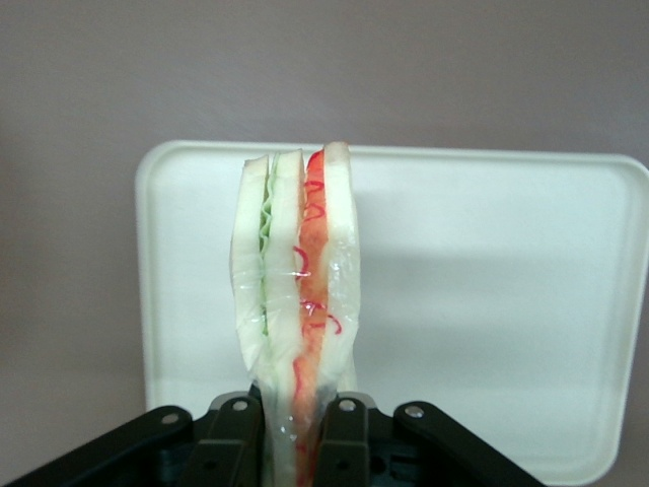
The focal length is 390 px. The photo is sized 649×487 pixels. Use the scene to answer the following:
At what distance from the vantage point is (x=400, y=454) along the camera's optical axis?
105 millimetres

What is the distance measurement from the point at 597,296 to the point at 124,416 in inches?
15.65

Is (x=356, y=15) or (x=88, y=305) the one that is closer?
(x=356, y=15)

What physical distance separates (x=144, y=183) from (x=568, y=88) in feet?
1.055

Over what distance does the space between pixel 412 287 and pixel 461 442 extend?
0.212 m

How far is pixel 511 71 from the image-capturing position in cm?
28.4

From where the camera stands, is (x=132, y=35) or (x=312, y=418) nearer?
(x=312, y=418)

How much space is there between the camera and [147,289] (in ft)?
1.010

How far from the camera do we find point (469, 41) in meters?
0.281

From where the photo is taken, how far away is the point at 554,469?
0.332 meters

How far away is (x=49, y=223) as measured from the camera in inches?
11.87

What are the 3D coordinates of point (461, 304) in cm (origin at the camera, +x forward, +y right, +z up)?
(31.0, 10.6, -4.4)

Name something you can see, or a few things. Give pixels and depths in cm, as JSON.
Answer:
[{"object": "sandwich", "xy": [297, 304], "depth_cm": 13.2}]

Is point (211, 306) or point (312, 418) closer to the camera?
point (312, 418)

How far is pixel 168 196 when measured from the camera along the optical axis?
295mm

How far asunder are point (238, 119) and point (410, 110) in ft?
0.415

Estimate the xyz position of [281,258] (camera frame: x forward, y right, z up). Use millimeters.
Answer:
(140, -16, -3)

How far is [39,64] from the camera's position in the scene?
28.4 cm
